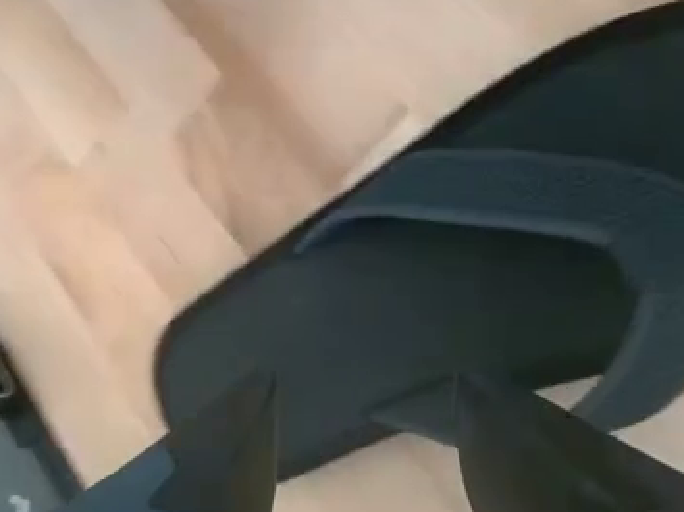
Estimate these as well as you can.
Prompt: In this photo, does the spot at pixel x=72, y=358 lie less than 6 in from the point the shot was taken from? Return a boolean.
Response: false

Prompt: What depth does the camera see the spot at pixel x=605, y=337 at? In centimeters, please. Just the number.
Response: 20.5

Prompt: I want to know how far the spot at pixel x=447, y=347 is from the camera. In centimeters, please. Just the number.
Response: 22.1

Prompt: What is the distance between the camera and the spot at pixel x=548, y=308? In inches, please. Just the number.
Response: 8.3

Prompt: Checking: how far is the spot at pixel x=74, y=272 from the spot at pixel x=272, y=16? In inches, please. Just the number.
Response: 6.3

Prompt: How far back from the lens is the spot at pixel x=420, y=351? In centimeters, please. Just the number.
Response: 22.4

